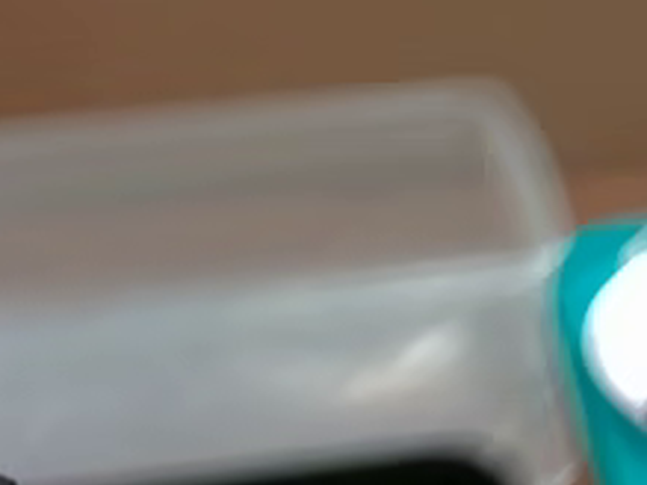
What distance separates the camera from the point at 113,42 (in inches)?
24.11

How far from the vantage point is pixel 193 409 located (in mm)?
428

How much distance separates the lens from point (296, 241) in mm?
496

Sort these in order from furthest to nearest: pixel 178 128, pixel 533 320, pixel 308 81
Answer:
pixel 308 81
pixel 178 128
pixel 533 320

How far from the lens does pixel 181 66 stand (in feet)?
2.019

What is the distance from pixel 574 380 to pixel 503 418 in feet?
0.181

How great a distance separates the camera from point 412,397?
0.353 m

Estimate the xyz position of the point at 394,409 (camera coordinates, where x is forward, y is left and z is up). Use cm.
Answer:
(35.9, -2.7, -6.2)

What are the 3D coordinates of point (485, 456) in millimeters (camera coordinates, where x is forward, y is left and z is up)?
(322, -55, -72)

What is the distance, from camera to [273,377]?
14.02 inches

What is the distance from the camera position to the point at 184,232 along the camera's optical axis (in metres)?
0.494

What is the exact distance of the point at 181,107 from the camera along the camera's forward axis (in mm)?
628

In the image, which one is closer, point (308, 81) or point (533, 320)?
point (533, 320)

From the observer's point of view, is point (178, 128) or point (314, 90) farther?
point (314, 90)

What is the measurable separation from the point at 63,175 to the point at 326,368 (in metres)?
0.200

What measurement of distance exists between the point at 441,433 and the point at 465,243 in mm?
147

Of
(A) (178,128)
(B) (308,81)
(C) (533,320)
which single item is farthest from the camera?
(B) (308,81)

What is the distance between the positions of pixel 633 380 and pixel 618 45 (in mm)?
274

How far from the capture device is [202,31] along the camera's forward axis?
0.603 meters

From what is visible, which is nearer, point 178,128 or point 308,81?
point 178,128

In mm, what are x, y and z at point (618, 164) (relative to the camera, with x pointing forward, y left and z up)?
(619, -197, 52)

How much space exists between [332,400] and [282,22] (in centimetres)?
30.7

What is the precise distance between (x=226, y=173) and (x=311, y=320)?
169mm
